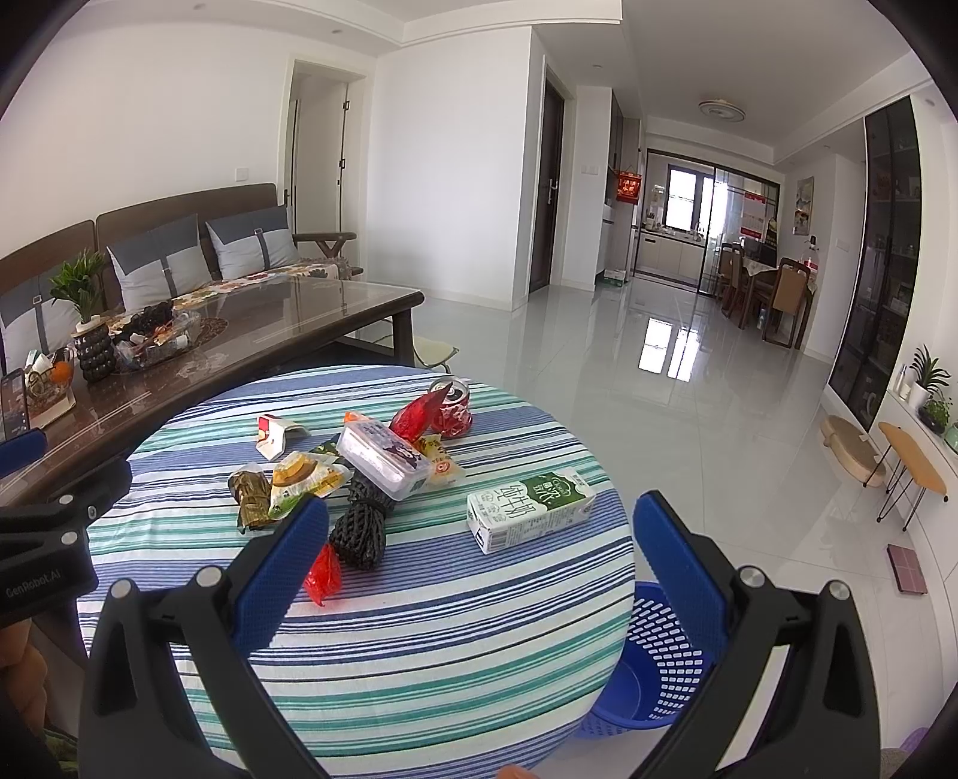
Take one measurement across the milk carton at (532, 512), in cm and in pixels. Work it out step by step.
Real size ~ 5.7 cm
Edges: (522, 480), (541, 536)
Apparent size = sqrt((541 - 522)**2 + (536 - 480)**2) = 59 px
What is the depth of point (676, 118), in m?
3.27
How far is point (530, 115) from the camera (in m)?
2.05
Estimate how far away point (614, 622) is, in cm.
25.1
